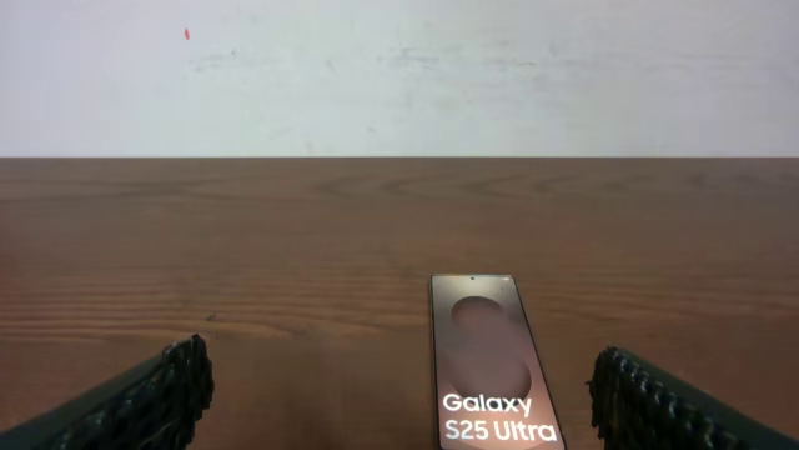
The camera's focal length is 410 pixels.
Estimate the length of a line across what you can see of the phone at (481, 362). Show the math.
Physical size: about 7.6 cm
Endpoints: (433, 365), (538, 360)
Size in the image = sqrt((538 - 433)^2 + (365 - 360)^2) = 105 px
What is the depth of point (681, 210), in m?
0.508
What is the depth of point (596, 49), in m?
0.559
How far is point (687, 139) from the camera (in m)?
0.649
